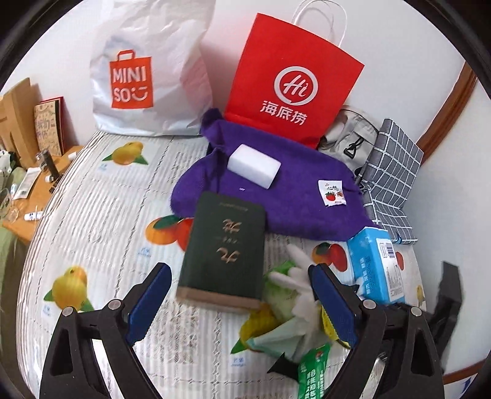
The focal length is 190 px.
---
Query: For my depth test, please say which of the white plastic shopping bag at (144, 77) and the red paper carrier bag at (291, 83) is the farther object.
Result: the red paper carrier bag
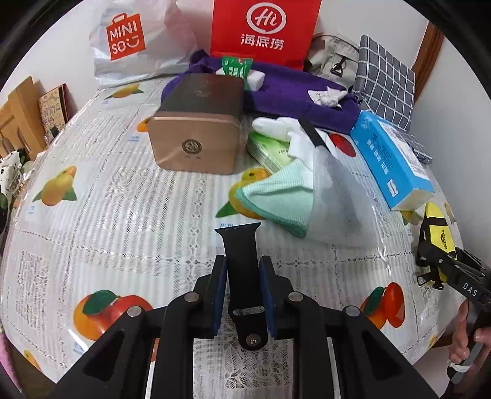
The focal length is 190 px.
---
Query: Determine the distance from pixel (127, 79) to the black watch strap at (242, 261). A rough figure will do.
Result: approx. 436 millimetres
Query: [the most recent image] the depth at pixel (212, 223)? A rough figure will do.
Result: approx. 155 millimetres
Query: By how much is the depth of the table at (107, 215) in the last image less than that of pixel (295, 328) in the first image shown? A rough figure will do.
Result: 36 millimetres
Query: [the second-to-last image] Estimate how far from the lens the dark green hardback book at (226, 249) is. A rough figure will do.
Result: approx. 177 millimetres
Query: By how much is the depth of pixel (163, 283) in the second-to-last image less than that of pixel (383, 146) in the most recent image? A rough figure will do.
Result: 102 millimetres
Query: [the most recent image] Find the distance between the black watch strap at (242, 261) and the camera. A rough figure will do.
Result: approx. 128 millimetres
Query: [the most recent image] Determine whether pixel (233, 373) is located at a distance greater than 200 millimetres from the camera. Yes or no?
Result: no
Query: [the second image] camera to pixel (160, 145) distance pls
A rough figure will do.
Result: approx. 150 millimetres
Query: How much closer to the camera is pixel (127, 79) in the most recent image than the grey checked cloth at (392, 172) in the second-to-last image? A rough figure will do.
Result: 91 millimetres
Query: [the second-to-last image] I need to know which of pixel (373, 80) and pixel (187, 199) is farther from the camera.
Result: pixel (373, 80)
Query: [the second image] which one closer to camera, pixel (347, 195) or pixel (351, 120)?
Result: pixel (347, 195)
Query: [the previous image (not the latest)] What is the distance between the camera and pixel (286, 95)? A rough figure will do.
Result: approx. 303 millimetres
